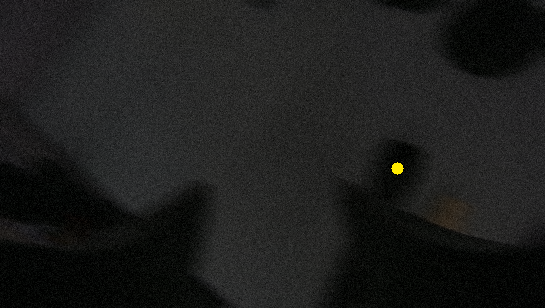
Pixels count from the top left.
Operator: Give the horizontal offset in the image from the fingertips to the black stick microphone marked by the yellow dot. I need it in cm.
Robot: 13.5 to the right
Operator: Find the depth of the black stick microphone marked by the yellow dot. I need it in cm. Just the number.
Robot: 30.2
